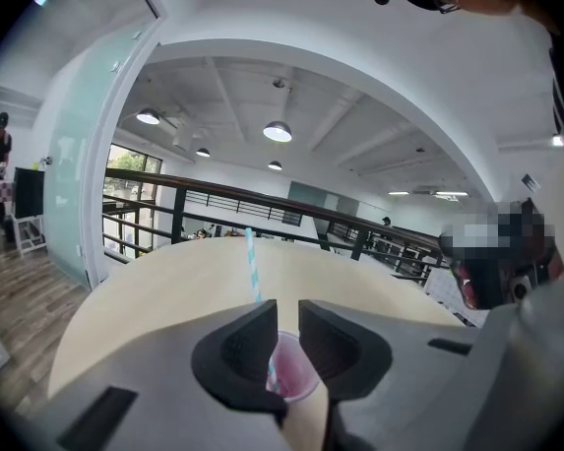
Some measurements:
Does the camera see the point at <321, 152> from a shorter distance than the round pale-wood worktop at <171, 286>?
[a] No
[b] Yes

a

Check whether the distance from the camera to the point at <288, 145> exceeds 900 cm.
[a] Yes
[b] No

b

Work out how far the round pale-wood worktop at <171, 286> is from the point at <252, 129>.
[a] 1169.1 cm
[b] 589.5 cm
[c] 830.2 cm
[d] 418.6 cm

b

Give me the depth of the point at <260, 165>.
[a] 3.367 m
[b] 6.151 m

b

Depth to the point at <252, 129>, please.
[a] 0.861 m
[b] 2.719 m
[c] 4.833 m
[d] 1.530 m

c

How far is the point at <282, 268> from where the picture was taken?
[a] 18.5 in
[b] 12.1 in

a

